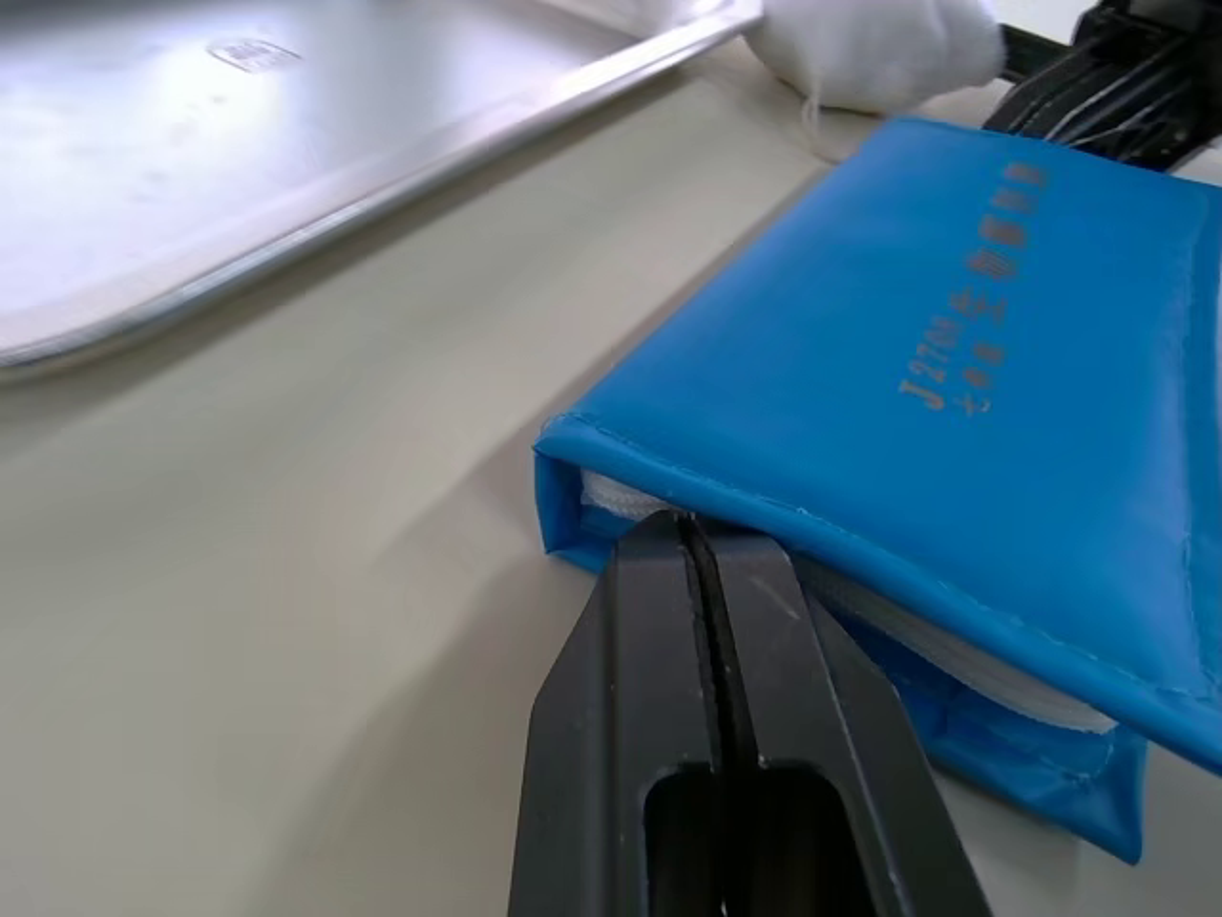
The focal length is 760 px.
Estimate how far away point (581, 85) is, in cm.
21.3
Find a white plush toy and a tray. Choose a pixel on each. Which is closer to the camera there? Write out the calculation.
White plush toy: pixel (863, 56), depth ≈ 24.1 cm
Tray: pixel (193, 142), depth ≈ 18.3 cm
Depths: 18.3 < 24.1
Closer: tray
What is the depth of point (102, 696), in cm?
9.0
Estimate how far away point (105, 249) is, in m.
0.147
